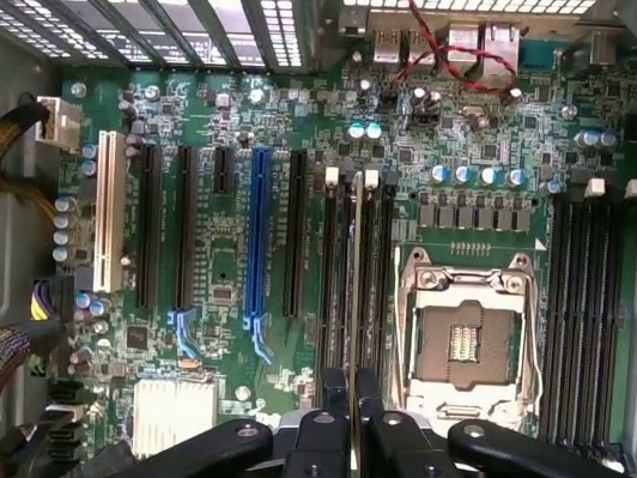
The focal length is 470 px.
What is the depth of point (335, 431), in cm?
10.7
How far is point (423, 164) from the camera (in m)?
0.256
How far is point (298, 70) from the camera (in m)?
0.249
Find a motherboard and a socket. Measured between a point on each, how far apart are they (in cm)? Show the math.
Motherboard: at (214, 230), depth ≈ 26.1 cm
Socket: at (467, 339), depth ≈ 25.6 cm
Gap in the image plane ≈ 15.1 cm
Depth gap = 26.1 - 25.6 = 0.5 cm
Total distance = √(gap in the image plane² + depth gap²) = √(15.1² + 0.5²) = 15.1 cm
